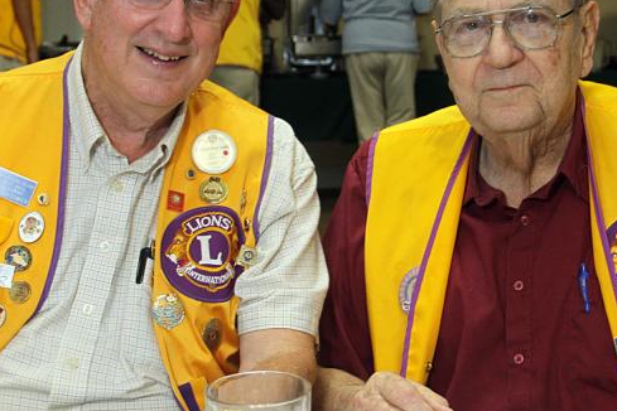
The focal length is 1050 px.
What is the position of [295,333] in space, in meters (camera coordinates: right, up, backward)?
(-0.02, -0.20, -1.63)

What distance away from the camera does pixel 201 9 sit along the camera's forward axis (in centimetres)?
168

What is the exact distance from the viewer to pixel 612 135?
1697 mm

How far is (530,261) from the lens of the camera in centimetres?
166

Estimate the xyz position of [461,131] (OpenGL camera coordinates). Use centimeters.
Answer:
(27, 13, -182)

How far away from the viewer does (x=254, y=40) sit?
6468mm

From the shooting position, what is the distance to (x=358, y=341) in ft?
5.90

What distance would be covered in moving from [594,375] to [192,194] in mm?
699

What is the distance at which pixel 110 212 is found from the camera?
169cm

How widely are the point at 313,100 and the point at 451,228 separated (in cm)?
518

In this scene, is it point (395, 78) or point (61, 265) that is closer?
point (61, 265)

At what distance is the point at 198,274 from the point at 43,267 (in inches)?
9.4

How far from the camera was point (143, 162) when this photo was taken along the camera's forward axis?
1.73 m

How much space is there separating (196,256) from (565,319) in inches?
23.3

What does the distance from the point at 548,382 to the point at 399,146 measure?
0.48 m

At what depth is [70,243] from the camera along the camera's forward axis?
168 cm

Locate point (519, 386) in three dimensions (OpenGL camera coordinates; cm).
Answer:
(33, -29, -165)

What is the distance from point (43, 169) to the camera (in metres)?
1.70

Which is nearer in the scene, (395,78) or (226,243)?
(226,243)

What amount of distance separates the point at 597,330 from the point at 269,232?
0.54 metres

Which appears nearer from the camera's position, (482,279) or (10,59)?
(482,279)
